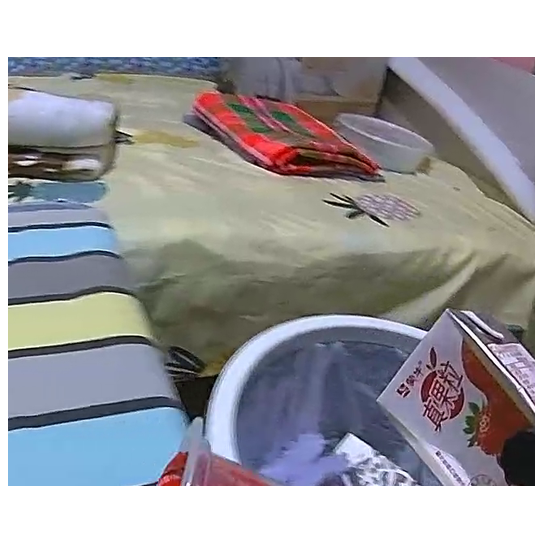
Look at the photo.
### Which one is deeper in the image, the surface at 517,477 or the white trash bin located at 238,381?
white trash bin located at 238,381

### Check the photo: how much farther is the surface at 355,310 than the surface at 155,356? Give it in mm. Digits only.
445

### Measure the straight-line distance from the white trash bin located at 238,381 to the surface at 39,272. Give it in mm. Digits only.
164

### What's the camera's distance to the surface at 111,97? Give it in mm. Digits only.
1125

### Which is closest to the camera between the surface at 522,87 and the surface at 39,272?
surface at 39,272

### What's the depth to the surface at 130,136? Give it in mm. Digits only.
871

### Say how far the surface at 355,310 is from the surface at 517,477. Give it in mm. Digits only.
591

